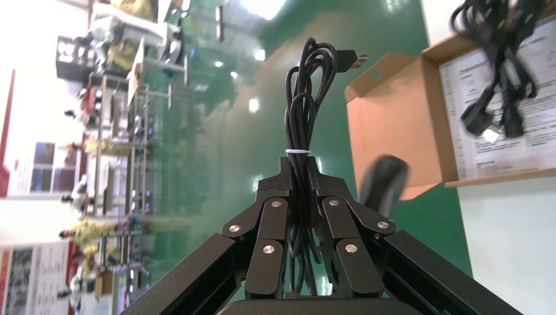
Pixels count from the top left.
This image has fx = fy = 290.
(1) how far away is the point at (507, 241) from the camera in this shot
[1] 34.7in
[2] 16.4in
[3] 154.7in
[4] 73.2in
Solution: 2
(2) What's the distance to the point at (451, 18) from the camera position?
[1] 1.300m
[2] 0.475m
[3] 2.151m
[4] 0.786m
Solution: 2
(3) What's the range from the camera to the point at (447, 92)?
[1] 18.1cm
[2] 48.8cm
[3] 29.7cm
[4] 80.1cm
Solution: 2
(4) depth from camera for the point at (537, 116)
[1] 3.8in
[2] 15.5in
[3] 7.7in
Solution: 2
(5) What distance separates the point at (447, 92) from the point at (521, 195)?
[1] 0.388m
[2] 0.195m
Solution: 2
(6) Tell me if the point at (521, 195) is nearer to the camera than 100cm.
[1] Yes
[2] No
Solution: 1
